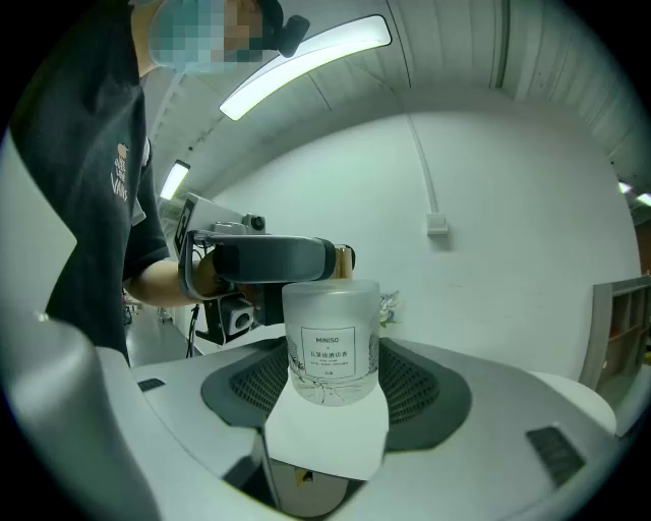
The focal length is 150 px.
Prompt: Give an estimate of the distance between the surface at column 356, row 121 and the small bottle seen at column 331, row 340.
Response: 58.5 inches

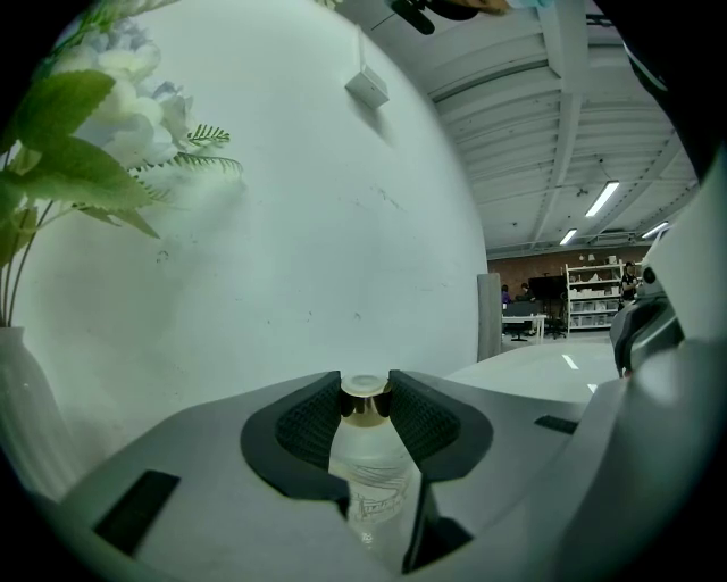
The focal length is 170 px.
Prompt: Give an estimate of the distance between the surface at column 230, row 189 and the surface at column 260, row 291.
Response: 3.7 inches

